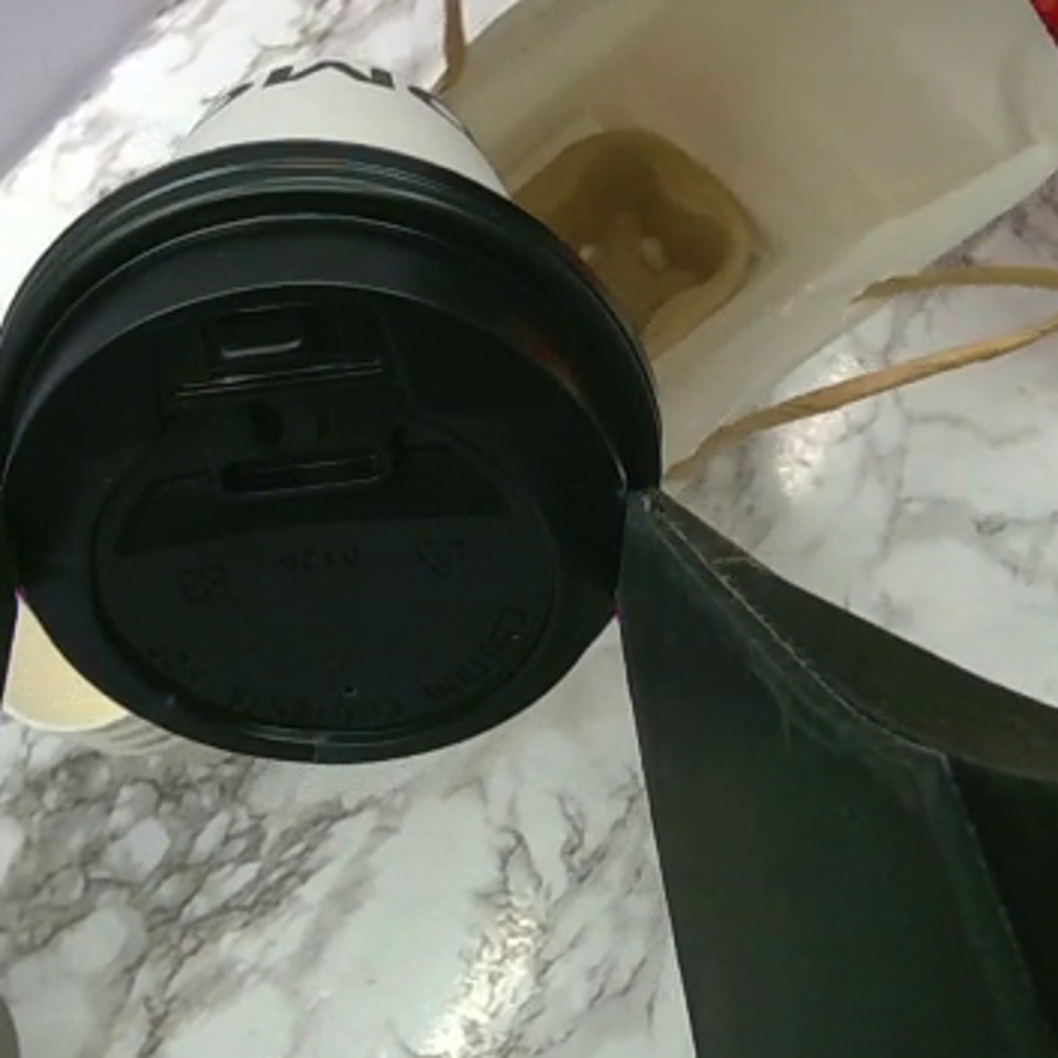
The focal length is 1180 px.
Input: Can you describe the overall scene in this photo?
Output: A gripper with dark fingers is around a white cup with a black lid, seen from above the lid. Behind it, a pale bag with thin brown handles lies on a white surface with grey marble veining.
Input: Determine the physical width of the black lid near (319, 526). Measure in m. Number only.
Output: 0.079
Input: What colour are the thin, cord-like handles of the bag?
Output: The handles are light brown.
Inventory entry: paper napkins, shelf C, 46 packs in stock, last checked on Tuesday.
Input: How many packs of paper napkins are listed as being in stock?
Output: 46 packs
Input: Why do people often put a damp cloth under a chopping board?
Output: It stops the board from sliding around while they cut.
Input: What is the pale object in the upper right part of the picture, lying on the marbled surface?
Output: It is a bag with thin handles.
